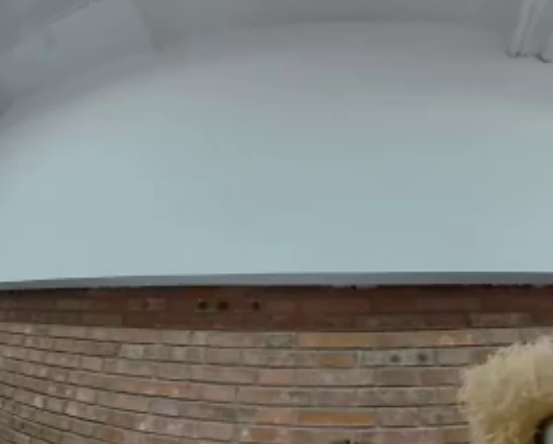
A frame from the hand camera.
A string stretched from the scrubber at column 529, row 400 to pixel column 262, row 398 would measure 34.7 in.
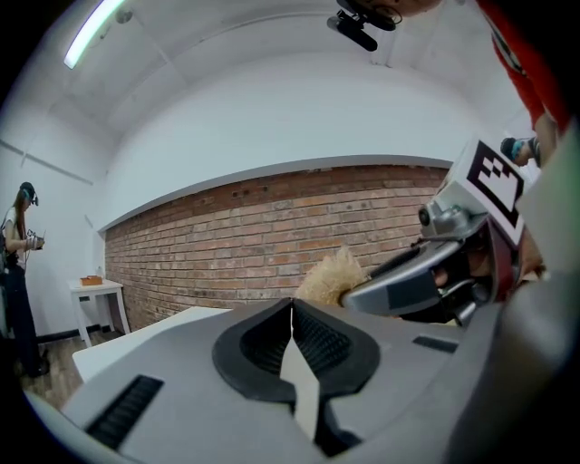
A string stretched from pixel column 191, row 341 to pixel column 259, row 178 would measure 32.6 in.
